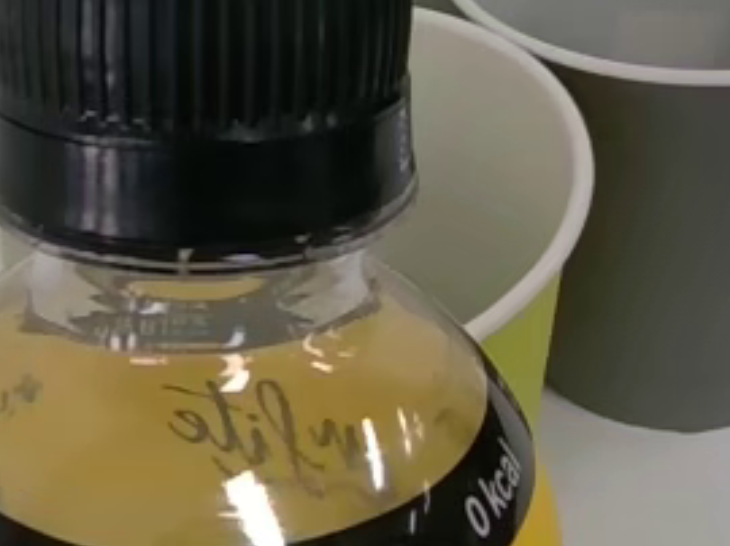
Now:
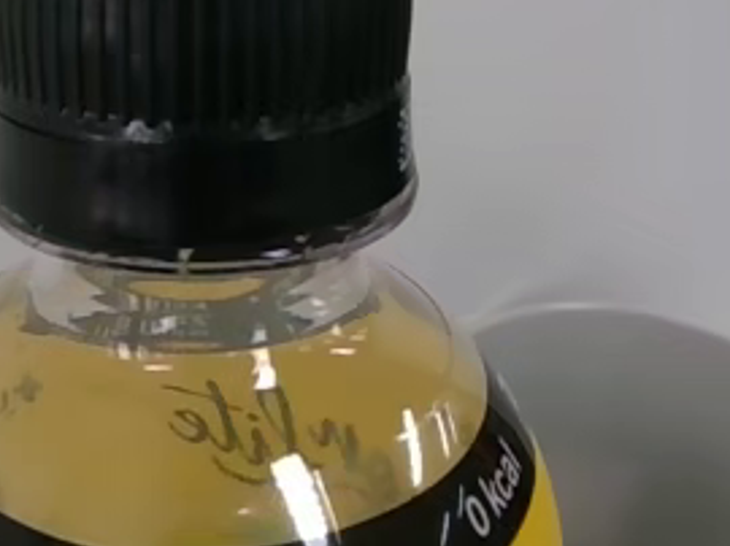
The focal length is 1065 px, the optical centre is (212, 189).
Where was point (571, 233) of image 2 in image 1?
out of view
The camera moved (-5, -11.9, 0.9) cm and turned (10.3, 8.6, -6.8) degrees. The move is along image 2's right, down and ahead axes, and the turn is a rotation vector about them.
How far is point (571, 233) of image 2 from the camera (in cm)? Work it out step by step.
Match in image 1: out of view, so can't triangulate
Estimated depth ~ 53.7 cm
